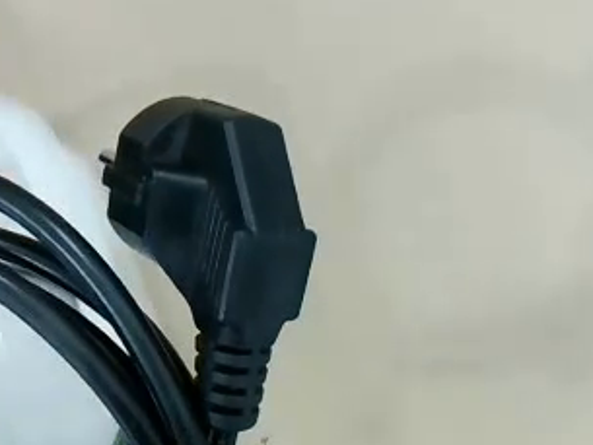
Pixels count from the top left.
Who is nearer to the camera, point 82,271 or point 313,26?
point 82,271

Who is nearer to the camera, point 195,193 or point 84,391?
point 195,193

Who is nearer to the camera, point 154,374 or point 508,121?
point 154,374

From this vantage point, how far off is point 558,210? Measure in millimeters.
353

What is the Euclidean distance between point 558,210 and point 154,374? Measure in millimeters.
284

